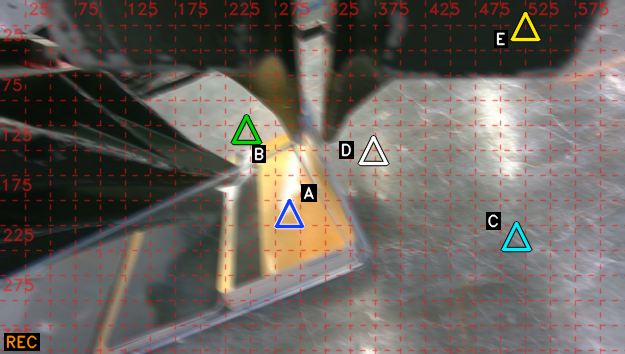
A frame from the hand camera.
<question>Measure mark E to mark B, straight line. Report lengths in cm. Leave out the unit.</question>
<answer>22.1</answer>
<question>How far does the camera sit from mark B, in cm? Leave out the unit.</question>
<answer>24.0</answer>
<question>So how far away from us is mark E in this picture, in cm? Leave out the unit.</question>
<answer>3.0</answer>
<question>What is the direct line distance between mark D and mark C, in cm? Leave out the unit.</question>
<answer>7.7</answer>
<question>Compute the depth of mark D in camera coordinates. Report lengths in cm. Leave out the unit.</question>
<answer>16.4</answer>
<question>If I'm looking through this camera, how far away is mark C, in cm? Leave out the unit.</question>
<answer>10.4</answer>
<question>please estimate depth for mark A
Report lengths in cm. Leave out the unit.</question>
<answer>14.0</answer>
